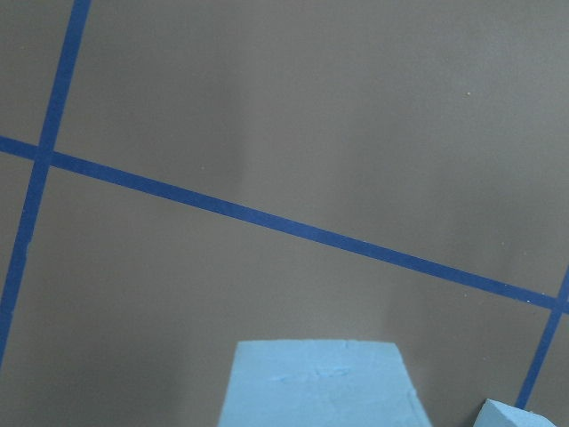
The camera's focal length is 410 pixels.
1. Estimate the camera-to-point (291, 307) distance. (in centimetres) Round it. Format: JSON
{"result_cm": 31}
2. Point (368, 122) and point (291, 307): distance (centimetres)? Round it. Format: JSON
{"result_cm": 15}
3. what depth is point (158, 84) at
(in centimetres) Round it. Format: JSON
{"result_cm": 27}
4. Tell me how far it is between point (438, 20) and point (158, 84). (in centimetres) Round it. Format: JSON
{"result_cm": 20}
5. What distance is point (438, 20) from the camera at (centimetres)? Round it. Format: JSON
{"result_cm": 29}
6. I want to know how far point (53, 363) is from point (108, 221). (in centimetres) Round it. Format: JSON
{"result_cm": 11}
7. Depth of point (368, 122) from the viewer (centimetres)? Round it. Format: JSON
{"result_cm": 29}
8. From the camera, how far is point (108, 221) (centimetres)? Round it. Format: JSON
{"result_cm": 28}
